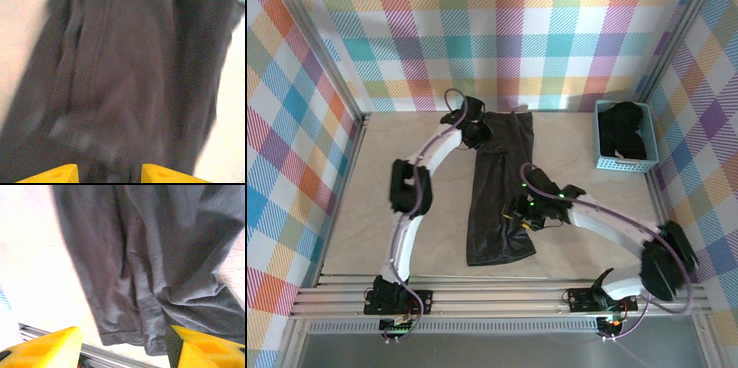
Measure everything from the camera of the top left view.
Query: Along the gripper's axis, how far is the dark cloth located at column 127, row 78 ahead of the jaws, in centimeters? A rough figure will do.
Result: 12 centimeters.
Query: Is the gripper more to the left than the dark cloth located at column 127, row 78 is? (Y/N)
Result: Y.
